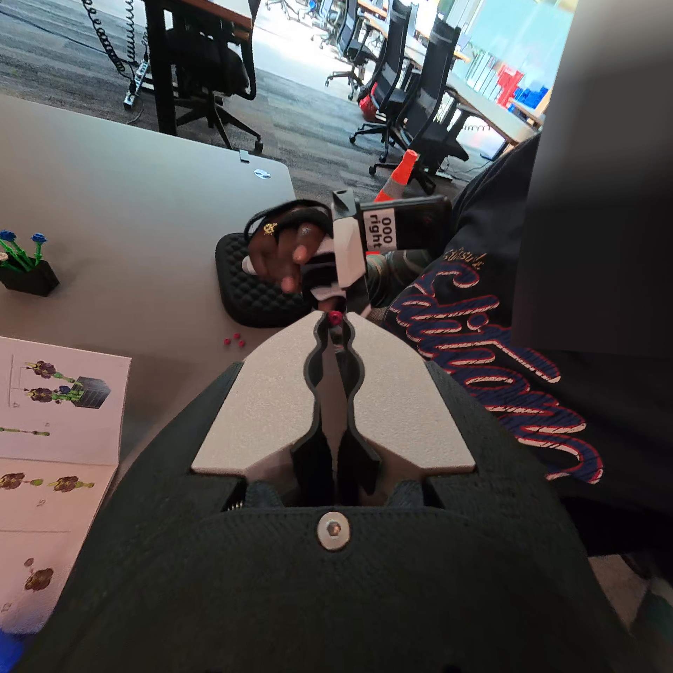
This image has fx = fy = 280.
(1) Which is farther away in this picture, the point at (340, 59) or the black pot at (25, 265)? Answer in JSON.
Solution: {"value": "point at (340, 59)"}
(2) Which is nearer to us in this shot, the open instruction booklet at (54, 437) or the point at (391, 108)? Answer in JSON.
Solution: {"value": "open instruction booklet at (54, 437)"}
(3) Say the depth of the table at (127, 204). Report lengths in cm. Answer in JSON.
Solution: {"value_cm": 43.2}
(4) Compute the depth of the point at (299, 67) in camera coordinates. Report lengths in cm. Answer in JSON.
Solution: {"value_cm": 375.2}
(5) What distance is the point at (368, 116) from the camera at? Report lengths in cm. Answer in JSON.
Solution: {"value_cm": 343.5}
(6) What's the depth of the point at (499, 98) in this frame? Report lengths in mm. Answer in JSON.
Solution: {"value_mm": 4061}
